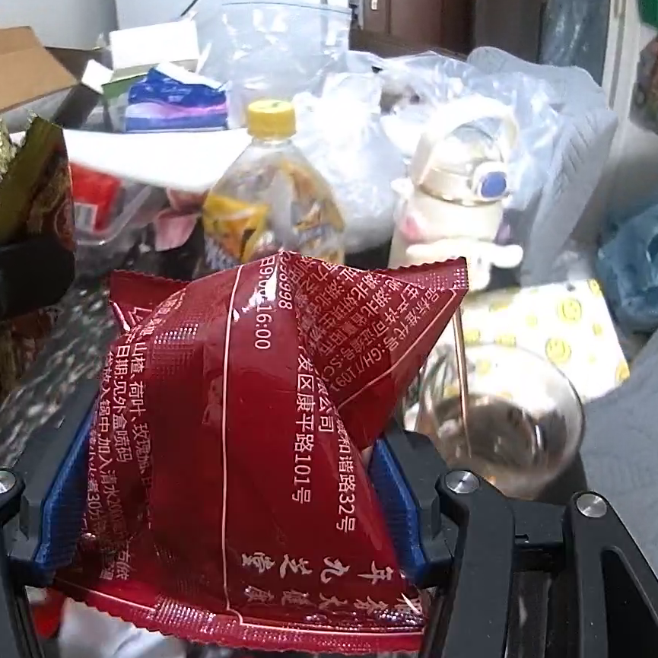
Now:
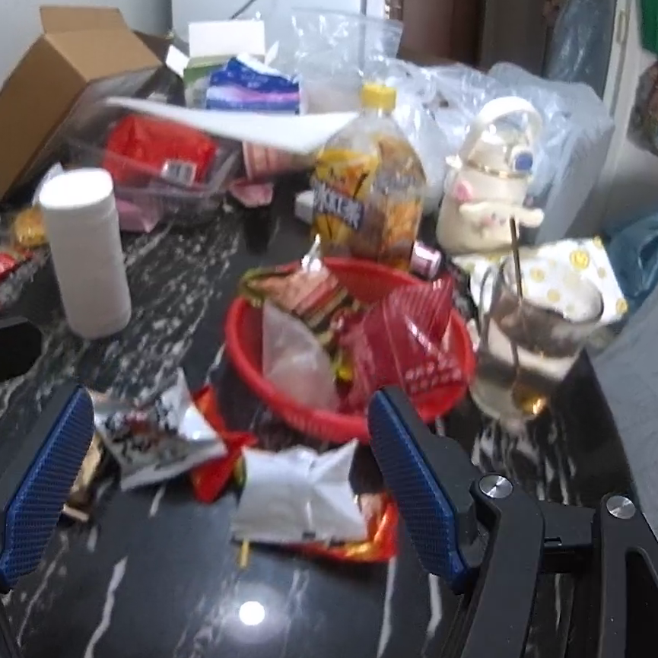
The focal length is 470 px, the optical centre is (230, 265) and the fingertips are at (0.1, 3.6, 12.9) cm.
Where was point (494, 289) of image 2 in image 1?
[438, 385]
